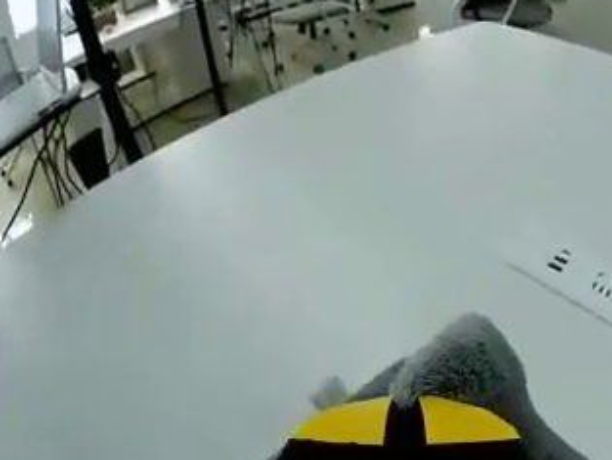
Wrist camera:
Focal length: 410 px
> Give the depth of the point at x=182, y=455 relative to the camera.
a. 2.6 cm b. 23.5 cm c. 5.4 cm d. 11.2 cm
b.
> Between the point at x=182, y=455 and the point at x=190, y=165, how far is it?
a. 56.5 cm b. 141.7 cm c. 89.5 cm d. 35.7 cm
d.
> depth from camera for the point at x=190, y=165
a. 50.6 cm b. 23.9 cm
a.
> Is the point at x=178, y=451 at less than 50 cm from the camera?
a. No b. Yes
b.
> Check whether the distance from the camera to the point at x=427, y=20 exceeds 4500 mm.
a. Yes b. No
b.
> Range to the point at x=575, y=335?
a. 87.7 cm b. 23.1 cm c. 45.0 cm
b.
